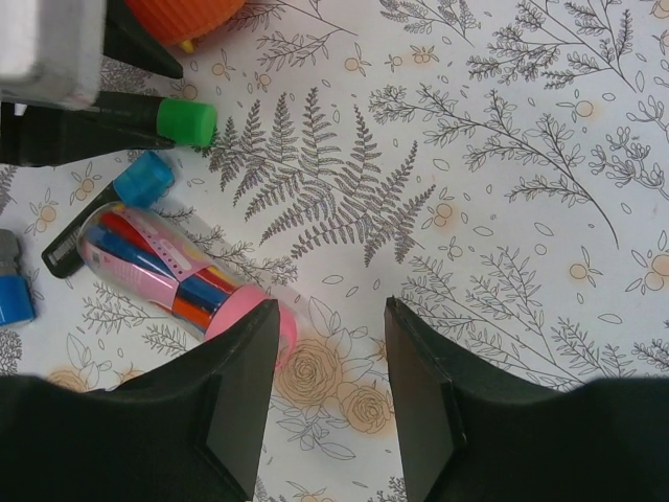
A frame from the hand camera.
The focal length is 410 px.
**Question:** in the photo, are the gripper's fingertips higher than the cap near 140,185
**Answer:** No.

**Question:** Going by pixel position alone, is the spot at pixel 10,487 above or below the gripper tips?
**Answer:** Below.

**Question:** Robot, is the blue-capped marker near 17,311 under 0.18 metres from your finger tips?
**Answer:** No.

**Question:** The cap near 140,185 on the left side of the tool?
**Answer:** Yes.

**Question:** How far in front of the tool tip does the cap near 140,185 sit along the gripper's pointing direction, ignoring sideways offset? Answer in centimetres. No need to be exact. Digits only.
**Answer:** 12

